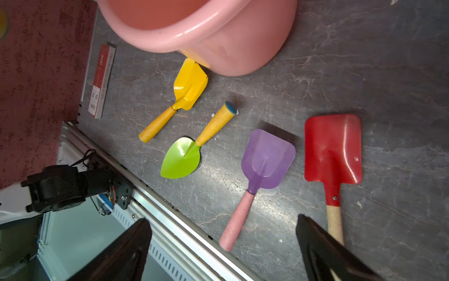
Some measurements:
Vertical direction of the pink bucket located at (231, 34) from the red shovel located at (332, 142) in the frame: up
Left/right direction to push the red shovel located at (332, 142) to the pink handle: left.
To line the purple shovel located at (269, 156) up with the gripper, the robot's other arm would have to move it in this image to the left.
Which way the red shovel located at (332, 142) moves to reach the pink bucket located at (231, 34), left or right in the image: left.
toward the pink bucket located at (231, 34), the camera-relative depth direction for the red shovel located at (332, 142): closer
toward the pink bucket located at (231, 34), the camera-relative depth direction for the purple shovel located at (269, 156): closer
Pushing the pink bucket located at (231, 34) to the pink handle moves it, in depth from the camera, farther
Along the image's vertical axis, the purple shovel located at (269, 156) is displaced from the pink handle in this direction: up.
